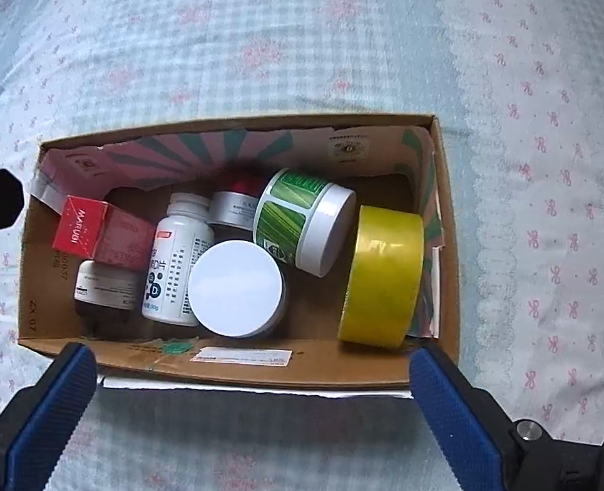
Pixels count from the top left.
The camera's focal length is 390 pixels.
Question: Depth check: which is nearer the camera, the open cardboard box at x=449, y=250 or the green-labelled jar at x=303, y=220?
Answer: I'd say the open cardboard box.

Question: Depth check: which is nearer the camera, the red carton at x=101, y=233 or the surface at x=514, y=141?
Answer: I'd say the red carton at x=101, y=233.

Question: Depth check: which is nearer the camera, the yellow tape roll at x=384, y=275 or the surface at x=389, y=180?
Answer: I'd say the yellow tape roll at x=384, y=275.

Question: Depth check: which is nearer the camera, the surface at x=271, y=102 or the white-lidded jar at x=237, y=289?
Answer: I'd say the white-lidded jar at x=237, y=289.

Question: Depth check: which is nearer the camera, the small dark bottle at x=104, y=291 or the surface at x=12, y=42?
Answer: I'd say the small dark bottle at x=104, y=291.

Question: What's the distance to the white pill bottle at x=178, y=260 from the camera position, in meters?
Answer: 0.286 m from the camera.

